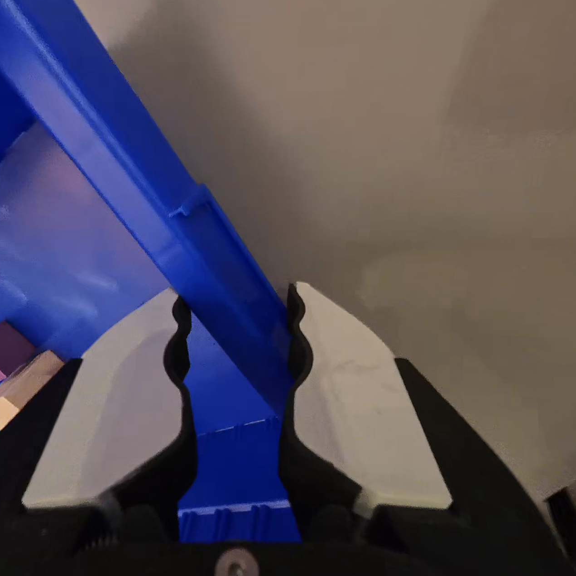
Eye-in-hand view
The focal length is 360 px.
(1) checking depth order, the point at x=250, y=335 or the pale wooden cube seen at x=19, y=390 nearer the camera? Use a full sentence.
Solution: Of the point at x=250, y=335 and the pale wooden cube seen at x=19, y=390, nearest the camera position is the point at x=250, y=335.
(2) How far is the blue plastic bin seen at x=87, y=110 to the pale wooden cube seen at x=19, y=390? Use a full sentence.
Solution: The blue plastic bin seen at x=87, y=110 and the pale wooden cube seen at x=19, y=390 sit about 17.1 centimeters from each other.
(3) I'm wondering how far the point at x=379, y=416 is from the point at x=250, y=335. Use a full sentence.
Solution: The distance separating the point at x=250, y=335 and the point at x=379, y=416 is roughly 5.1 centimeters.
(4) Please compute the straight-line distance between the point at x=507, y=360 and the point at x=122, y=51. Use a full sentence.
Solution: The actual distance between the point at x=507, y=360 and the point at x=122, y=51 is close to 19.2 centimeters.
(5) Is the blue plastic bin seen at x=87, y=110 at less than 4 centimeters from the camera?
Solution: nope
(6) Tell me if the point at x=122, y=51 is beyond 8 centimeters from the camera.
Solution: yep
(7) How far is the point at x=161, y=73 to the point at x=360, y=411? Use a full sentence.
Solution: Measured point to point, the point at x=161, y=73 and the point at x=360, y=411 are 12.4 centimeters apart.
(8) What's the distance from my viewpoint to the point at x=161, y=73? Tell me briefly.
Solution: The point at x=161, y=73 sits 12.6 centimeters from the camera.
